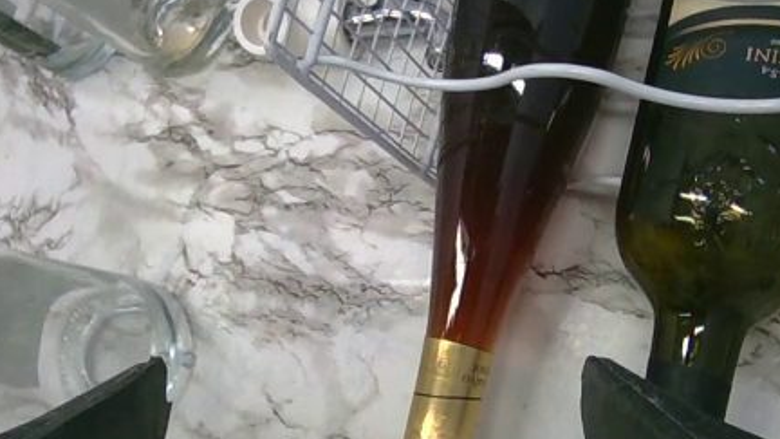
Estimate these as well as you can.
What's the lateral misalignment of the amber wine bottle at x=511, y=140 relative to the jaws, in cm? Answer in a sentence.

The side-to-side move that centers the gripper on the amber wine bottle at x=511, y=140 is 5.1 cm right.

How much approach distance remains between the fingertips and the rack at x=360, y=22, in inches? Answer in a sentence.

Along the tool axis, the rack at x=360, y=22 sits beyond the tool tip by 10.7 in.

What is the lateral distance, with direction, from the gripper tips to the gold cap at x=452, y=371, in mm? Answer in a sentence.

The left/right gap between the gripper fingers and the gold cap at x=452, y=371 measures 28 mm right.

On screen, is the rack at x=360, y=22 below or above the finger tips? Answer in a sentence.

In the camera image, the rack at x=360, y=22 is above the finger tips.

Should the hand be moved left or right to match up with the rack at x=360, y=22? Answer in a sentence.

Relative to the gripper, the rack at x=360, y=22 is on the left.

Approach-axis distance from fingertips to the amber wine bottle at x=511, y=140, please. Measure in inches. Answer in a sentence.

Measured along the approach axis, the fingertips are short of the amber wine bottle at x=511, y=140 by 5.6 in.

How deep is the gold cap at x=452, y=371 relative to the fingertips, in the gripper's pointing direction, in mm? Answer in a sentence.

The along-axis distance from the fingertips to the gold cap at x=452, y=371 works out to 77 mm.

